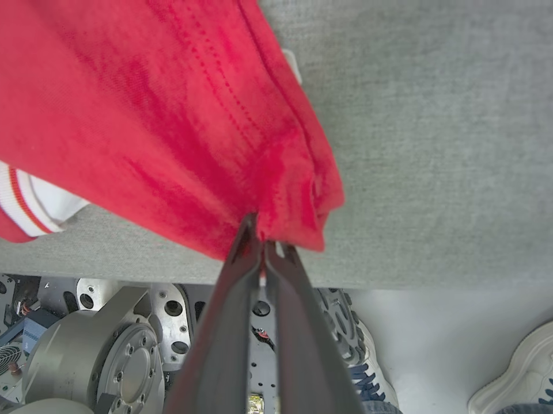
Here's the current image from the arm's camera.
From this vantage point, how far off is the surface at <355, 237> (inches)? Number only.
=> 4.8
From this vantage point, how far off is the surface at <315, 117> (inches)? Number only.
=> 3.8
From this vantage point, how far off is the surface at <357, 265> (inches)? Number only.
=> 5.1
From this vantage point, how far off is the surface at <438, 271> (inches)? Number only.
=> 4.9
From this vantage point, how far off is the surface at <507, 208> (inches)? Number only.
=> 4.3
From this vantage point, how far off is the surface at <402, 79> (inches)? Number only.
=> 3.6
